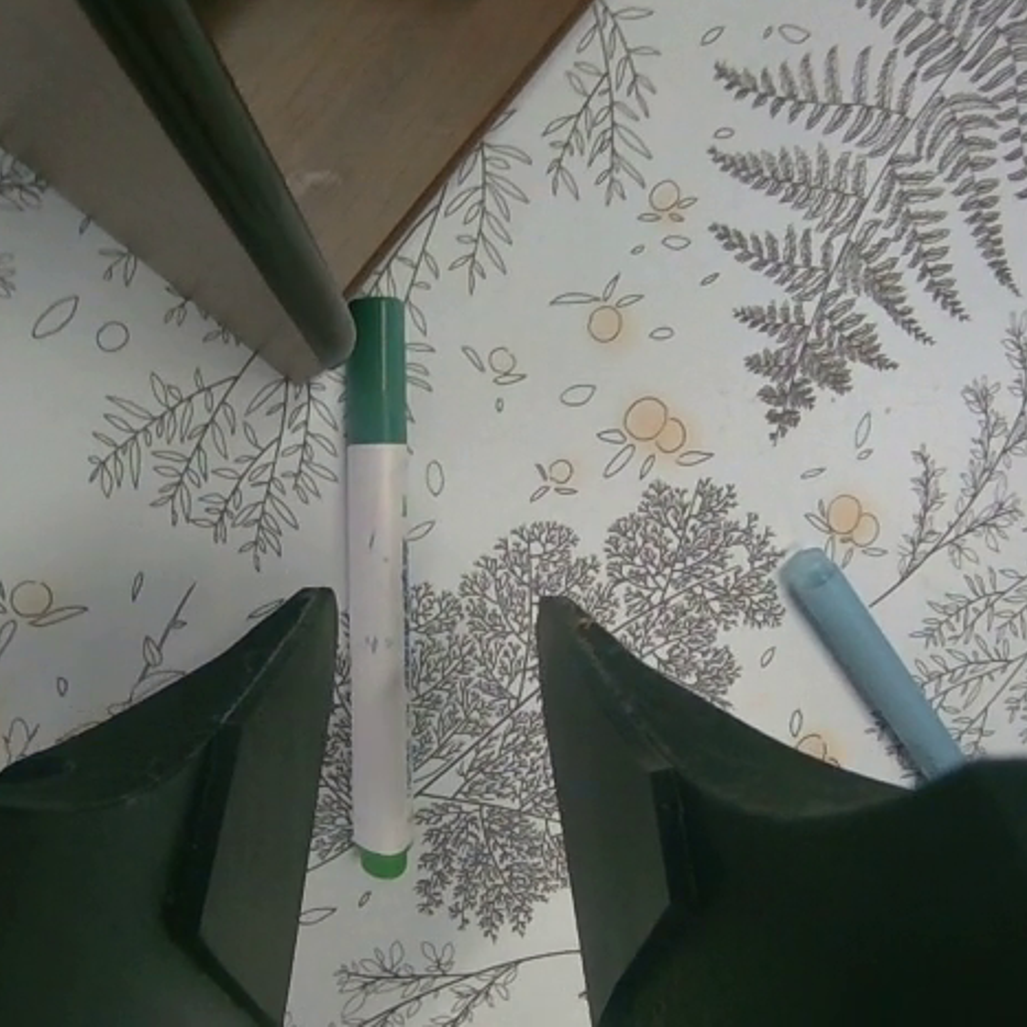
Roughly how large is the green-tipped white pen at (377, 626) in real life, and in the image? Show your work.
True span ~ 12.4 cm
Endpoints: (374, 297), (380, 876)
Span in the image = sqrt((380 - 374)**2 + (876 - 297)**2) = 579 px
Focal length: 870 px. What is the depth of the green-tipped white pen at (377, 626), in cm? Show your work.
Depth = focal length * true span / span in the image = 870 * 12.4 / 579 = 18.6 cm
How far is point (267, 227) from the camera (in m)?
0.101
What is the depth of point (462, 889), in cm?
19.8
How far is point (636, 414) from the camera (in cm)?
20.2
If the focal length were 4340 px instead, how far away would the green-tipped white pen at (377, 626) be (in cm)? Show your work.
Depth = focal length * true span / span in the image = 4340 * 12.4 / 579 = 92.9 cm
